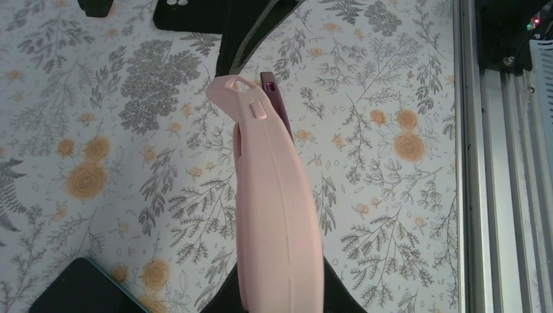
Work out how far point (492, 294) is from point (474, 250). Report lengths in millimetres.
Approximately 45 mm.
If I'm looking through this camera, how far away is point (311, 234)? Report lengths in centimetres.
Close to 6.4 cm.
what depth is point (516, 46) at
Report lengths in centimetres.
Estimated at 40.9 cm.
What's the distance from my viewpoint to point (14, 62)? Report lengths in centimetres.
Depth: 39.4 cm.
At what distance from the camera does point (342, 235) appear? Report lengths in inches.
Somewhere near 12.6 in.
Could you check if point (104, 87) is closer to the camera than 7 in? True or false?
False
